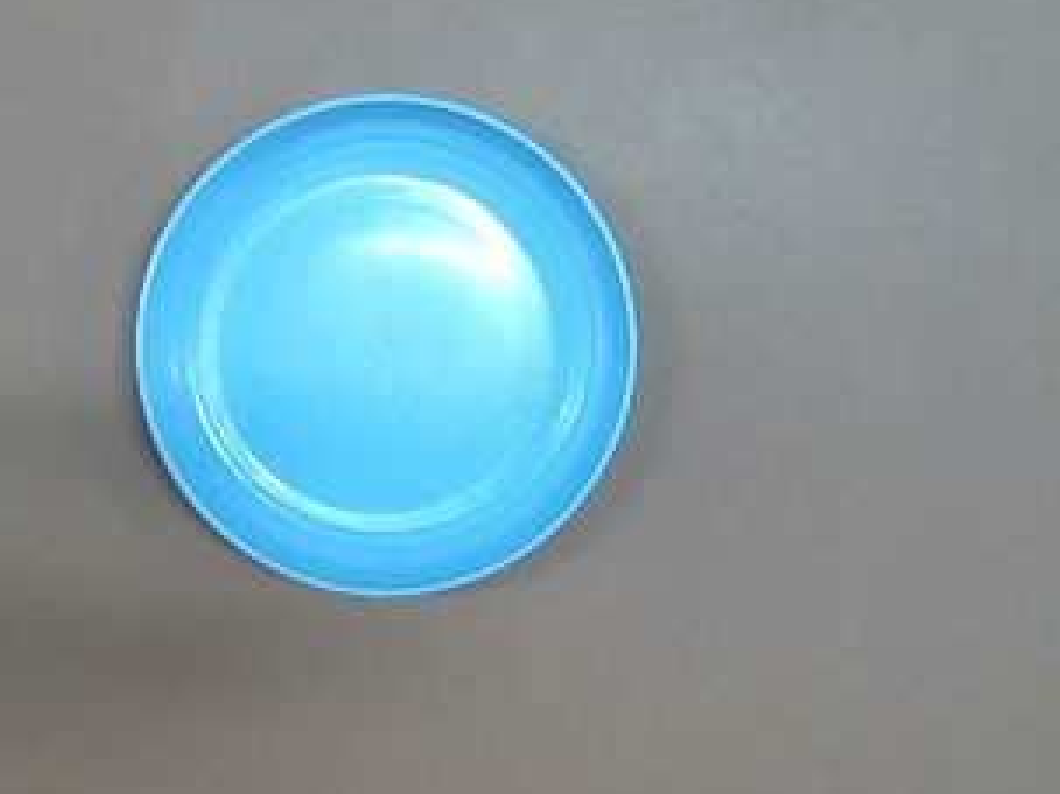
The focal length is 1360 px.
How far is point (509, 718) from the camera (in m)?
0.58
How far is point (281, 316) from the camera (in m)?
0.55
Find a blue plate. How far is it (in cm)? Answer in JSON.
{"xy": [383, 306], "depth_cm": 54.8}
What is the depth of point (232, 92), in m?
0.54
